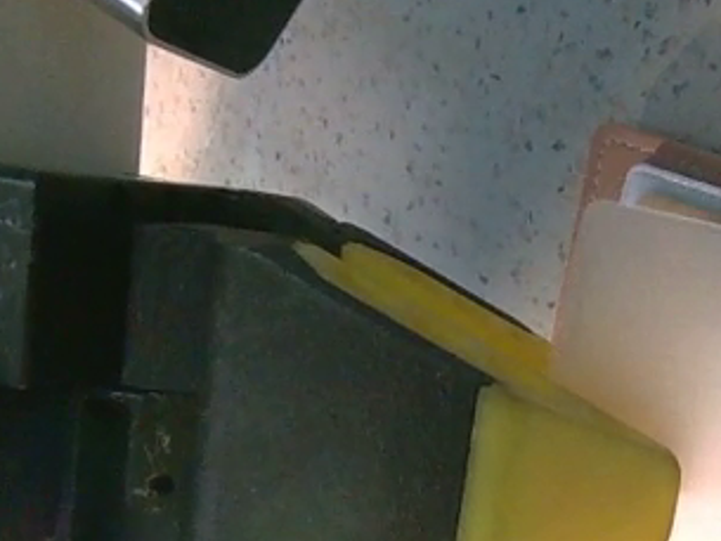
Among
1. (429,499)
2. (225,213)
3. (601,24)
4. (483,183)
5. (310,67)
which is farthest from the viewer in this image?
(310,67)

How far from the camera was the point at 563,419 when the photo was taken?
0.354 feet

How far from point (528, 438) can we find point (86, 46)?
85mm

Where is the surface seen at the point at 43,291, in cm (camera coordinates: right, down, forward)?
(-3.5, 0.3, 11.0)

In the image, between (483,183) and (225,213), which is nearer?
(225,213)

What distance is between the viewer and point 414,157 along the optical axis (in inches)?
9.01

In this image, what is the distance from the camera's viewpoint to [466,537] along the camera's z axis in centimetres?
10.6

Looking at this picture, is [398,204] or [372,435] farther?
[398,204]

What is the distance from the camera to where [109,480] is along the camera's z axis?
0.407 feet

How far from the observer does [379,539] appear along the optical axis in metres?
0.11

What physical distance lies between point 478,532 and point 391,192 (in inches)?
5.61

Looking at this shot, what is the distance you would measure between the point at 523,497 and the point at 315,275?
1.44 inches

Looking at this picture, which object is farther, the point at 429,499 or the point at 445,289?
the point at 445,289

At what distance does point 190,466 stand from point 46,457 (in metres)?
0.02

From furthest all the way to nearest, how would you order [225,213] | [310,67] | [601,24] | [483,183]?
[310,67], [483,183], [601,24], [225,213]

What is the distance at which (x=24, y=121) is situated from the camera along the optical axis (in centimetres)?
13.6

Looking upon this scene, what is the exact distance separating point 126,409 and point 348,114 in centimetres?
14.5

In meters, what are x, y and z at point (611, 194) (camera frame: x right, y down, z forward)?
(0.048, -0.015, 0.176)

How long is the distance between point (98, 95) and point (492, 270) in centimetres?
9.5

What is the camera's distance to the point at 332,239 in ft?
0.50

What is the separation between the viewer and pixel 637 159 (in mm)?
170

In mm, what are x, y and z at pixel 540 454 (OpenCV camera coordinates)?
(21, 22, 106)

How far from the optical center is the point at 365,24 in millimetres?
242
